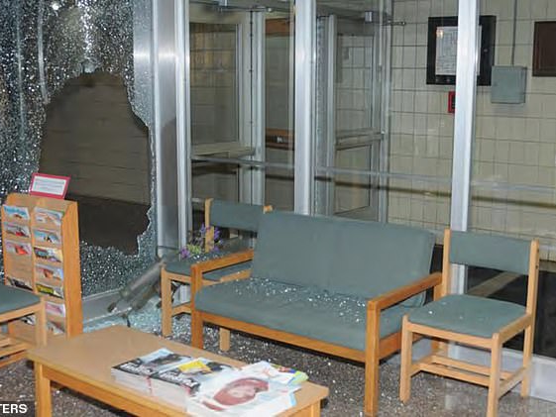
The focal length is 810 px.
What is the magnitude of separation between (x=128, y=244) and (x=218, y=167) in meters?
0.82

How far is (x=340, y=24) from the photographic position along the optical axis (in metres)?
4.97

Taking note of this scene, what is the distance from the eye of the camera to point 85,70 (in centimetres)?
512

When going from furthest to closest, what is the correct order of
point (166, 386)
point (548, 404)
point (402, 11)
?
point (402, 11) → point (548, 404) → point (166, 386)

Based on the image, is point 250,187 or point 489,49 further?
point 250,187

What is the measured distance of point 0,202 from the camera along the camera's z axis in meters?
4.67

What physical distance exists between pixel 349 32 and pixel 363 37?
10cm

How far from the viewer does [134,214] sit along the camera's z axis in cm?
559

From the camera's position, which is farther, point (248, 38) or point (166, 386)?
point (248, 38)

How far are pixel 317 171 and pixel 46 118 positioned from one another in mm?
1684

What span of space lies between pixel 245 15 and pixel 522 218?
226 cm

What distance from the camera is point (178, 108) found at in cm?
551

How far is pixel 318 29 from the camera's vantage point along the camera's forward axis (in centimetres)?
489

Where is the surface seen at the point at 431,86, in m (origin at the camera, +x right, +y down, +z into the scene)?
(0.86, -0.68, 4.52)

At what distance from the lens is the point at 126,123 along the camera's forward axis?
552 cm

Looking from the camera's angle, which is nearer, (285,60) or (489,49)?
(489,49)

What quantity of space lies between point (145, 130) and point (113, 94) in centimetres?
32

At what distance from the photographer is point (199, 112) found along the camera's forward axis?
5.52 metres

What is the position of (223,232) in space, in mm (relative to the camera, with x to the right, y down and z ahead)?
(-363, 159, 5366)

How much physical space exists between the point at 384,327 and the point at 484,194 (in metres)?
0.97

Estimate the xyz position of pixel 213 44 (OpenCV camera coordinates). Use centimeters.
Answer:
(-43, -110, 540)

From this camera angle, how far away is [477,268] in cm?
441

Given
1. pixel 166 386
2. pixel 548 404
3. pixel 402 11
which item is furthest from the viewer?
pixel 402 11
